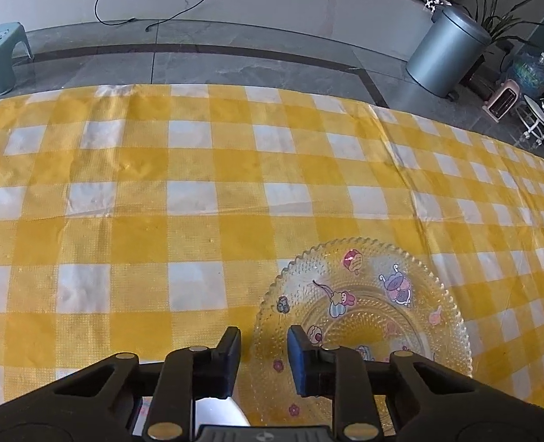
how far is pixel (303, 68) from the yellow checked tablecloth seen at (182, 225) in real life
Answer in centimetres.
104.1
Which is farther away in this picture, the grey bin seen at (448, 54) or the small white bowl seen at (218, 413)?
grey bin
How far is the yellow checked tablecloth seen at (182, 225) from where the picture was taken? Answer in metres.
0.188
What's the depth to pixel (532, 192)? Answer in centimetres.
36.2
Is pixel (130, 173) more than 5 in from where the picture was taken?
Yes.
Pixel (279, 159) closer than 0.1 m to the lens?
No.
